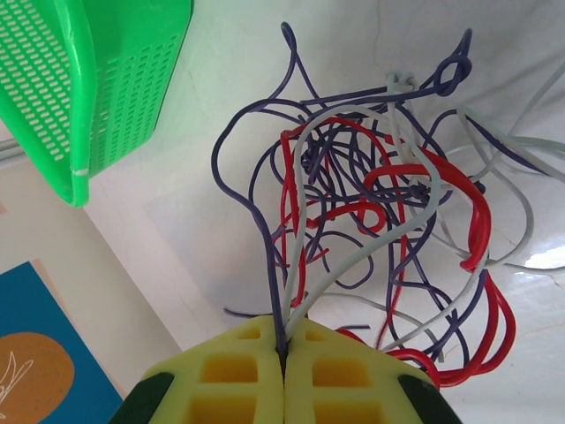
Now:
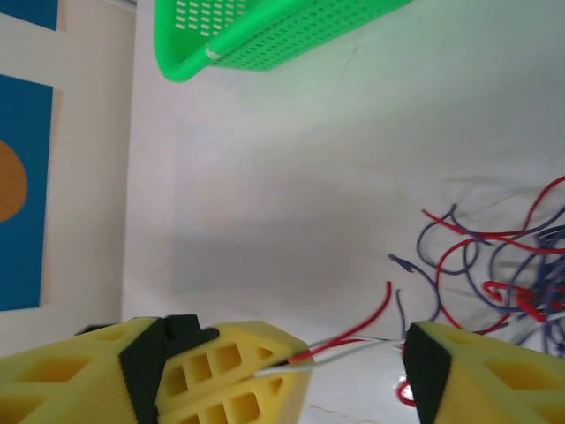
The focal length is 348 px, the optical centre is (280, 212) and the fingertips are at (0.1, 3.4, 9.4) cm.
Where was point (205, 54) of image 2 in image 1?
[76, 175]
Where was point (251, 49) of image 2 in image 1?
[113, 138]
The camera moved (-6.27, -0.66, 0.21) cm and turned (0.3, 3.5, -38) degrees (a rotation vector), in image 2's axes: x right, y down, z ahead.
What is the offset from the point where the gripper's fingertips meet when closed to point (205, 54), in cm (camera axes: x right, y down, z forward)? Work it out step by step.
Same point in image 1: (76, 175)
Lens distortion: small
Corrected for the turn = (76, 175) rotated by (-0.3, -3.5, 38) degrees = (117, 47)
Parallax in x = 117 - 205 = -88 px
Pixels from centre = 117 - 280 = -163 px
Depth = (focal length · move right - pixels from centre · move ahead) / parallax = (348 · (-6.27) - (-163) · 0.21) / (-88) = (-2181.96 - (-34.23)) / (-88) = -2147.73 / (-88) = 24.4 cm
Right of the camera = (x - centre x) · depth / focal length = (205 - 280) · 24.4 / 348 = -5.3 cm
Down from the camera = (y - centre y) · depth / focal length = (54 - 212) · 24.4 / 348 = -11.1 cm
Offset = (right, down, depth) - fingertips = (-5.3, -11.1, 24.4) - (0.1, 3.4, 9.4) = (-5.4, -14.5, 15.0) cm
Would the fingertips close on that exact spot? no
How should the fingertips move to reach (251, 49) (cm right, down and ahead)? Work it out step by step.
Same point in image 1: (113, 138)
Lens distortion: small
Corrected for the turn = (113, 138) rotated by (-0.3, -3.5, 38) degrees = (171, 42)
Parallax in x = 171 - 251 = -80 px
Pixels from centre = 171 - 280 = -109 px
Depth = (focal length · move right - pixels from centre · move ahead) / parallax = (348 · (-6.27) - (-109) · 0.21) / (-80) = (-2181.96 - (-22.89)) / (-80) = -2159.07 / (-80) = 27.0 cm
Right of the camera = (x - centre x) · depth / focal length = (251 - 280) · 27.0 / 348 = -2.2 cm
Down from the camera = (y - centre y) · depth / focal length = (49 - 212) · 27.0 / 348 = -12.6 cm
Offset = (right, down, depth) - fingertips = (-2.2, -12.6, 27.0) - (0.1, 3.4, 9.4) = (-2.3, -16.0, 17.6) cm
Would the fingertips close on that exact spot? no
